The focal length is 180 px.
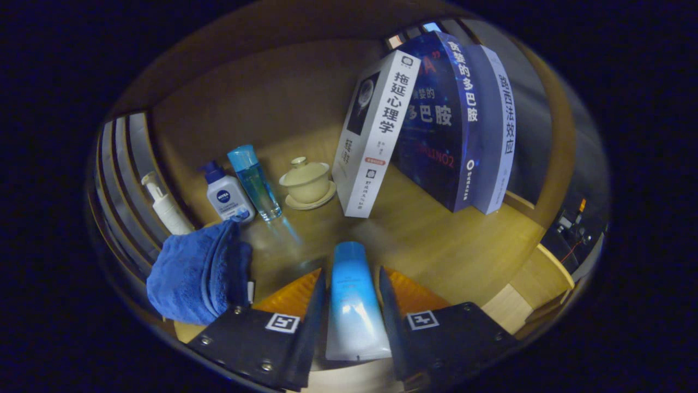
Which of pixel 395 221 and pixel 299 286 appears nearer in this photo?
pixel 299 286

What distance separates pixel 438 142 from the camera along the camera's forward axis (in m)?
0.187

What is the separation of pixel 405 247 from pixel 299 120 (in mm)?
285

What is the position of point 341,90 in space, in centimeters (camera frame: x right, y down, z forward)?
(-2.3, -24.1, 26.7)

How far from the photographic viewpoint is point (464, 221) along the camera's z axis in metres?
0.188

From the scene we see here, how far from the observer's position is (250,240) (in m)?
0.233

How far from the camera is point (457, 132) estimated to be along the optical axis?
150mm

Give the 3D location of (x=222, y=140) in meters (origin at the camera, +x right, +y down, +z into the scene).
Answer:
(-0.235, -0.131, 0.235)

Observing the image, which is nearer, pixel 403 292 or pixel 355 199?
pixel 403 292

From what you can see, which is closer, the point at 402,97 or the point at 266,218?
the point at 402,97

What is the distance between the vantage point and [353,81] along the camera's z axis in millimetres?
262

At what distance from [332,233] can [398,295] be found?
5.33 inches

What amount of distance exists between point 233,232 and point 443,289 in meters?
0.244

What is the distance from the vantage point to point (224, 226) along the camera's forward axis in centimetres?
18.9

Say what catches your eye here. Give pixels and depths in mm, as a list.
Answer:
- wooden countertop [436, 245]: 169 mm
- blue tube [354, 300]: 107 mm

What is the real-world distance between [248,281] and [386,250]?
159 millimetres

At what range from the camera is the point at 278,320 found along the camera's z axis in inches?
2.39

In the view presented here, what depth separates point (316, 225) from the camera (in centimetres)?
23.7
